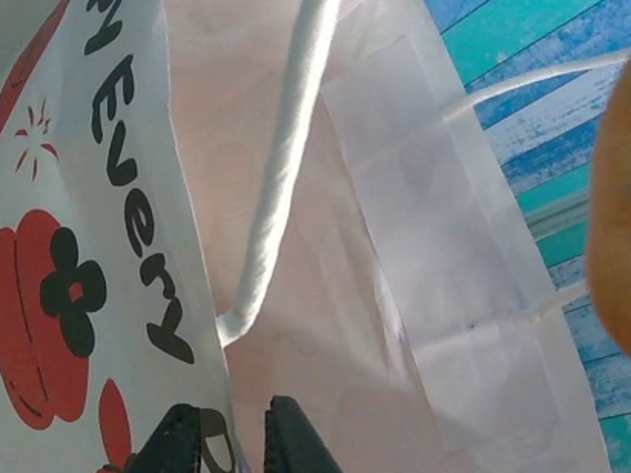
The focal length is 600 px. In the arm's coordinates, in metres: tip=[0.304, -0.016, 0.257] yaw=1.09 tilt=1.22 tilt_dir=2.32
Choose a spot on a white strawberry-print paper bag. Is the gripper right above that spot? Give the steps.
White strawberry-print paper bag: pixel (77, 226)
Where the gripper would land: (223, 434)
Offset right in the picture: about -0.017 m
Offset up in the picture: about 0.048 m
Picture right, in the arm's axes = (cos(yaw), sin(yaw)) = (cos(1.09), sin(1.09)) = (0.462, 0.887)
Picture up, in the arm's axes = (-sin(yaw), cos(yaw)) = (-0.887, 0.462)
Move = offset right * picture right + offset up * picture up = -0.017 * (0.462, 0.887) + 0.048 * (-0.887, 0.462) = (-0.050, 0.007) m
Target = tip + move = (0.304, -0.016) + (-0.050, 0.007) = (0.254, -0.009) m
Distance to move = sqrt((-0.050)^2 + 0.007^2) = 0.050 m
Lined up (within 0.02 m)? 0.050 >= 0.02, so no
